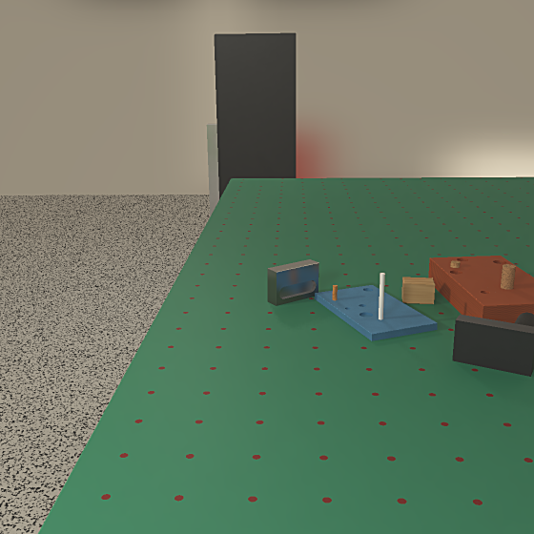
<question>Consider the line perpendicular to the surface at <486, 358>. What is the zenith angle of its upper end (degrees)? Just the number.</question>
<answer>90</answer>
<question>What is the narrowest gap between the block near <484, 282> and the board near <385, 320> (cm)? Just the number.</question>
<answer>5</answer>
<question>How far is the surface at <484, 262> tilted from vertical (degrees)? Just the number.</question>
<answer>90</answer>
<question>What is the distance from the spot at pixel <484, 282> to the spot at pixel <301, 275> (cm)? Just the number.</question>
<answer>25</answer>
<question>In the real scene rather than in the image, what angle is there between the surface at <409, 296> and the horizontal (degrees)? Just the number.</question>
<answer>90</answer>
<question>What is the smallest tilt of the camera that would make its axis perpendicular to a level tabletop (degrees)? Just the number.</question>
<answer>73</answer>
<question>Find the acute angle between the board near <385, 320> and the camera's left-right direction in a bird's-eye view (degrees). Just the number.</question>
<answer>69</answer>
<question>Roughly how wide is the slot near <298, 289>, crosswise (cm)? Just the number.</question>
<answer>2</answer>
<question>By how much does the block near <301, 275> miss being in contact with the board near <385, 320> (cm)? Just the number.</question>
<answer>1</answer>
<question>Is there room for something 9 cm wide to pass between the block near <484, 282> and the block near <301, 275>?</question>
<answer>Yes</answer>
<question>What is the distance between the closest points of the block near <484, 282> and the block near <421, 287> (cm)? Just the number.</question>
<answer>2</answer>
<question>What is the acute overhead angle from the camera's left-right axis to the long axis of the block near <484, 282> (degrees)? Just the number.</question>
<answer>86</answer>
